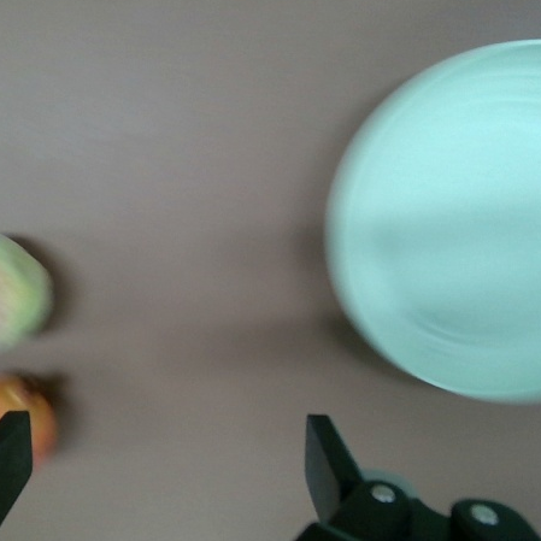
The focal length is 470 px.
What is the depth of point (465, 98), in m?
0.300
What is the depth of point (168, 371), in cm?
36.2
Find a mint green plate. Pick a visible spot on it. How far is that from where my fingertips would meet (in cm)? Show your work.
Where the fingertips would meet: at (172, 423), depth ≈ 16.4 cm
Mint green plate: at (456, 218), depth ≈ 31.3 cm
Ahead = object depth − fingertip depth = 31.3 − 16.4 = 14.9 cm
Right of the fingertips ≈ 18.2 cm
Down from the fingertips ≈ -8.3 cm
Distance = √(ahead² + right² + down²) = √(14.9² + 18.2² + (-8.3)²) = 24.9 cm
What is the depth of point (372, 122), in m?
0.309
